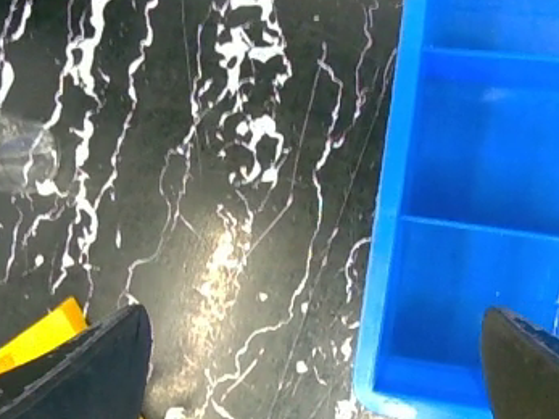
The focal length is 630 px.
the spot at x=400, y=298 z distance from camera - 36.3 centimetres.
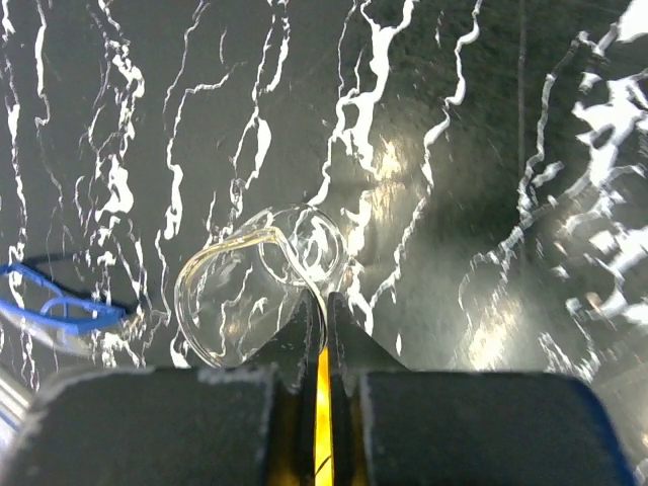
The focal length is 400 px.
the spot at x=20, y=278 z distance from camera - 38.1 centimetres.
